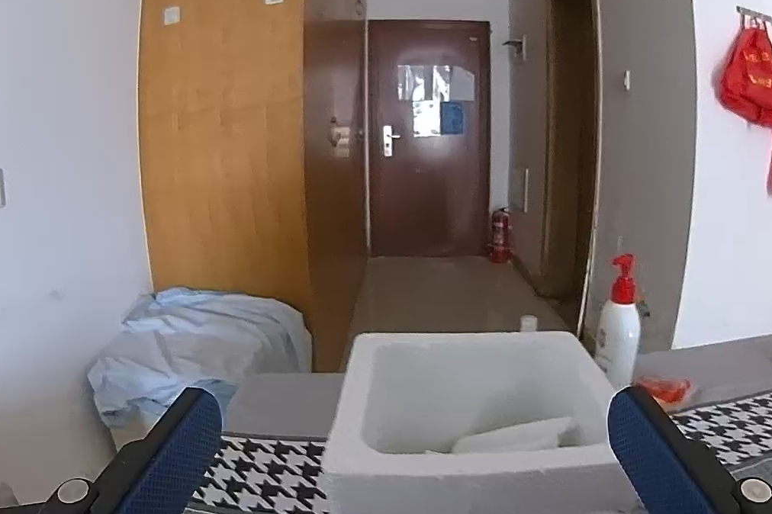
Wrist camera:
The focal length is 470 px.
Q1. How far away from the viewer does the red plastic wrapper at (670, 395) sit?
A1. The red plastic wrapper at (670, 395) sits about 507mm away.

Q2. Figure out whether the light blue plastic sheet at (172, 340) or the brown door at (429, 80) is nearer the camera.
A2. The light blue plastic sheet, I think.

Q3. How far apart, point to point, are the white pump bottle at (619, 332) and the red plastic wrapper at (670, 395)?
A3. I get 143mm.

